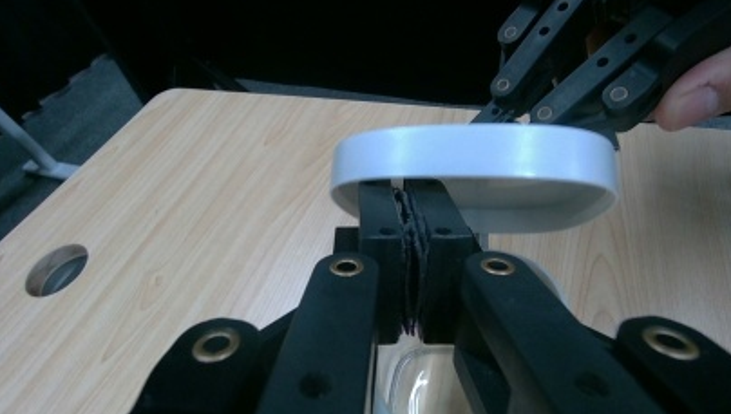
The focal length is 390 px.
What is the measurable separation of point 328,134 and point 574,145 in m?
0.297

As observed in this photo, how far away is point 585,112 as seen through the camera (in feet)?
0.444

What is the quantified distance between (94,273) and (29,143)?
148.1 centimetres

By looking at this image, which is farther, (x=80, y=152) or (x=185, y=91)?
(x=80, y=152)

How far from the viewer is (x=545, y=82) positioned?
0.163 metres

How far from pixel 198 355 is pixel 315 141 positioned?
32.5cm

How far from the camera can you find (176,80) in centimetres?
122.4

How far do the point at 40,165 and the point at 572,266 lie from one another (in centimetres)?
179.6

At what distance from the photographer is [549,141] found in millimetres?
94

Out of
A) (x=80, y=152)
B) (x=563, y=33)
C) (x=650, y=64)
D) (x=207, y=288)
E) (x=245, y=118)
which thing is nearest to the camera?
(x=650, y=64)

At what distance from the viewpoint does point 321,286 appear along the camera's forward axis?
0.233 ft

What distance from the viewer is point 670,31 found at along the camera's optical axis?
4.71 inches

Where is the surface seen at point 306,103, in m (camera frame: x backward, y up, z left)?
(-0.415, 0.109, 0.062)

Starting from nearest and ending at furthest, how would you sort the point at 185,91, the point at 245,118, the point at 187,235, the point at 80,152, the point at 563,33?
the point at 563,33 → the point at 187,235 → the point at 245,118 → the point at 185,91 → the point at 80,152

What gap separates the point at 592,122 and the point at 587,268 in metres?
0.145

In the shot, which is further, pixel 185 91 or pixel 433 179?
pixel 185 91

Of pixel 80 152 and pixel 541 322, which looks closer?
pixel 541 322

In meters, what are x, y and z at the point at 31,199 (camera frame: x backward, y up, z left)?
(-1.423, 0.026, 1.208)

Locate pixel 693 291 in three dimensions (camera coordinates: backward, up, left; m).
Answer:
(-0.227, -0.050, -0.194)

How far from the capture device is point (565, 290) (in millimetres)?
240

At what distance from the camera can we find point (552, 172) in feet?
0.311

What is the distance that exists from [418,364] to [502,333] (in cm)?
17.9

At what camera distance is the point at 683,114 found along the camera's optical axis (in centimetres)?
13.0
